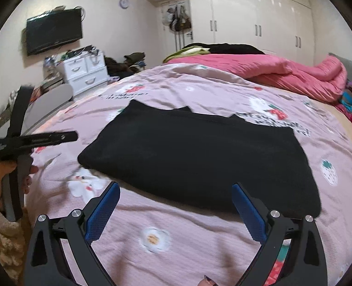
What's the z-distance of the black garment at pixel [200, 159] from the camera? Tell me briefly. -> 21.7cm, roughly.
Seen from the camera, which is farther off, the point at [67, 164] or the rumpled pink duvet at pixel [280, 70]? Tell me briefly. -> The rumpled pink duvet at pixel [280, 70].
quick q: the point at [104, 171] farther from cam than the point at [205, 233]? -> Yes.
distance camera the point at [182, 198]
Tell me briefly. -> Somewhere near 16.9cm.
